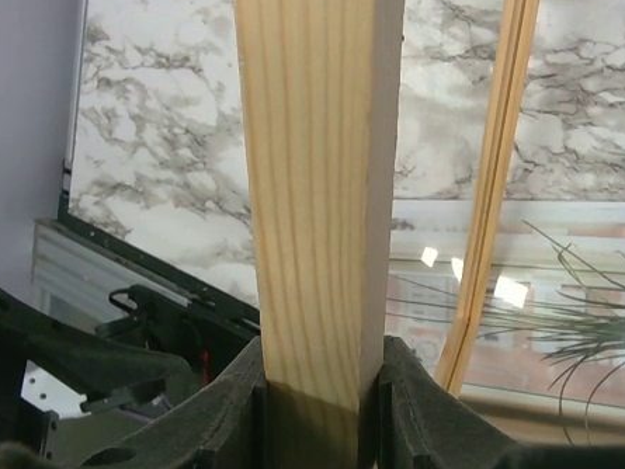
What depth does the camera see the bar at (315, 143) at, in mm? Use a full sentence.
Along the camera's viewing axis, the bar at (315, 143) is 82 millimeters out.
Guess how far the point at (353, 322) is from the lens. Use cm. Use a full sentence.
Relative to the camera, the point at (353, 322) sits at a depth of 9.4 centimeters.
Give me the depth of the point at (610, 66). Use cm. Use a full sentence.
The point at (610, 66) has a depth from the camera of 40.6 centimeters.
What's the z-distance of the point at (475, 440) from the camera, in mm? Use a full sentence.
Looking through the camera, the point at (475, 440) is about 73 millimeters away.
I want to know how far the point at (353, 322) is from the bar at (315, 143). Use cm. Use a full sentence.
Measured point to point, the point at (353, 322) and the bar at (315, 143) are 3.1 centimeters apart.
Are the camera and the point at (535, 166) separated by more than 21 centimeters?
Yes.
